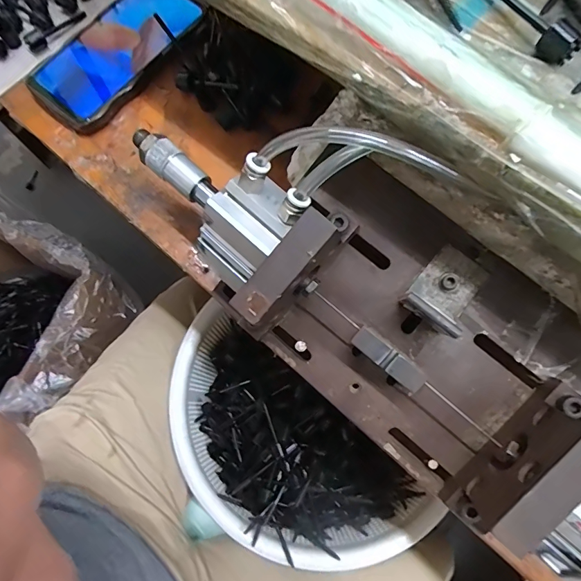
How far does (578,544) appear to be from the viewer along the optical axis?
7.84 inches

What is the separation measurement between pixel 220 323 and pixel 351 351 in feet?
0.89

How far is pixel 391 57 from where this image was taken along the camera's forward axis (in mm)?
197

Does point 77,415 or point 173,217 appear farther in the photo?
point 77,415

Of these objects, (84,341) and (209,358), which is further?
(84,341)

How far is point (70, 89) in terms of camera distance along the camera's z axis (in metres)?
0.35

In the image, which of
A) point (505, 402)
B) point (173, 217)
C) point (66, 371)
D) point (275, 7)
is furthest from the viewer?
point (66, 371)

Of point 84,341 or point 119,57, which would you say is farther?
point 84,341

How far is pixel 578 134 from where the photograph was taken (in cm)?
17.8

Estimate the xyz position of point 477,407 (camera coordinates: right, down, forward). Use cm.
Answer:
(12.3, 7.8, 26.2)

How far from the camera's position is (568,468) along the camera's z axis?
18.8 cm

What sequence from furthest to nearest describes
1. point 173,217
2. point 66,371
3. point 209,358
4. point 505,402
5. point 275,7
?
point 66,371 > point 209,358 > point 173,217 > point 505,402 > point 275,7

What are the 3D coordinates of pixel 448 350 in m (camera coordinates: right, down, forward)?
(0.105, 0.040, 0.265)

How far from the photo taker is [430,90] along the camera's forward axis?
196 millimetres

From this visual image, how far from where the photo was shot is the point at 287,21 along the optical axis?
213mm

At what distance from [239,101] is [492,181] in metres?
0.24

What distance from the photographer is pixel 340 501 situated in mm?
436

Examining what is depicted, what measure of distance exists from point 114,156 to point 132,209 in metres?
0.05

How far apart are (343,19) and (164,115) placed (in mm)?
210

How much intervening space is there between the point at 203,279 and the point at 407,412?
0.604ft

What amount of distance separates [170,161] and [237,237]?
7.8 centimetres

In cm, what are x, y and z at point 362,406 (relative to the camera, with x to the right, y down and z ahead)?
(5.0, 8.1, 27.4)

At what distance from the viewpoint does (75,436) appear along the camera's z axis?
15.84 inches
